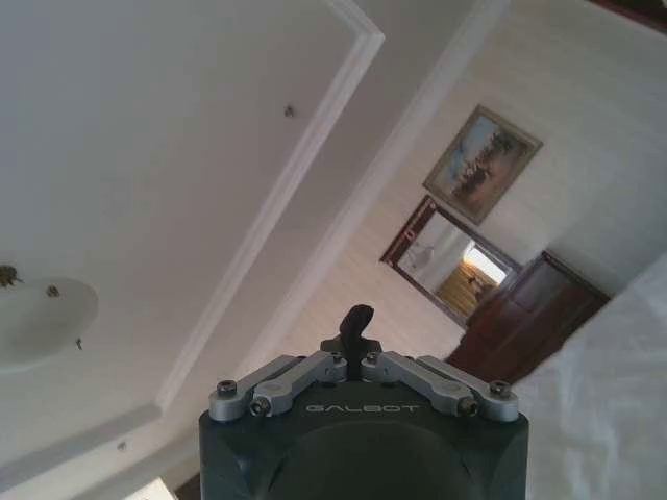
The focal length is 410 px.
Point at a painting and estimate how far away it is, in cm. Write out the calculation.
Pixel: (487, 155)
Endpoints: (452, 205), (510, 124)
Size in the image = √((510 - 452)² + (205 - 124)²) = 100 px
Real size ≈ 78.4 cm
Distance from the camera = focal length × real size / size in the image = 410 × 78.4 / 100 = 321.4 cm
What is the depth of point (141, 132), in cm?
202.1
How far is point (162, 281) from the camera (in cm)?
286.9
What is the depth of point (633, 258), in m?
2.91
